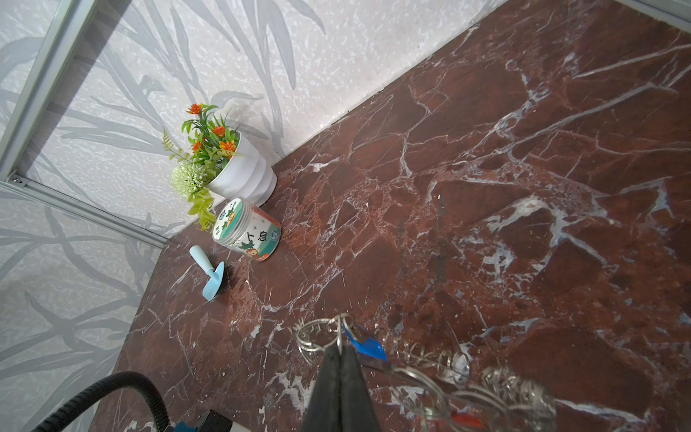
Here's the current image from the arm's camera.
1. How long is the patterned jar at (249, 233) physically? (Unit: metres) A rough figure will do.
0.11 m
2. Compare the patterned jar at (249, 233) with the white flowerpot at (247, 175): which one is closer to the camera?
the patterned jar
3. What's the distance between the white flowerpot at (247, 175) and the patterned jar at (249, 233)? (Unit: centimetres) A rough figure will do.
13 cm
